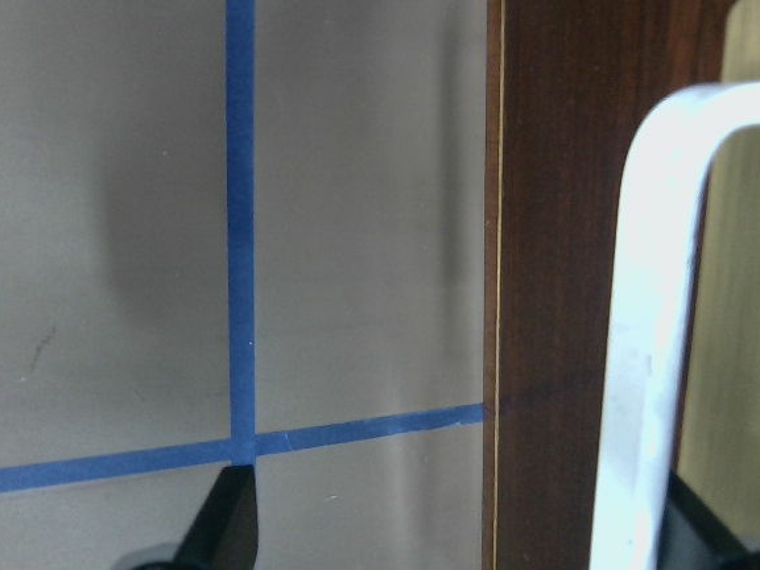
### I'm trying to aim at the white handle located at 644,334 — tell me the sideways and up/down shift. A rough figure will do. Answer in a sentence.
Shift 4 cm to the right and 5 cm up.

